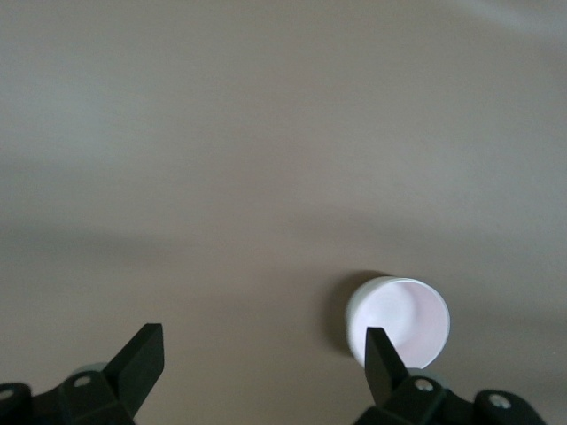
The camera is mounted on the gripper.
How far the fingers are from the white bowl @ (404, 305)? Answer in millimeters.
288mm
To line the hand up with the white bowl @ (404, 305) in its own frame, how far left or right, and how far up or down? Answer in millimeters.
150mm to the right; 65mm down
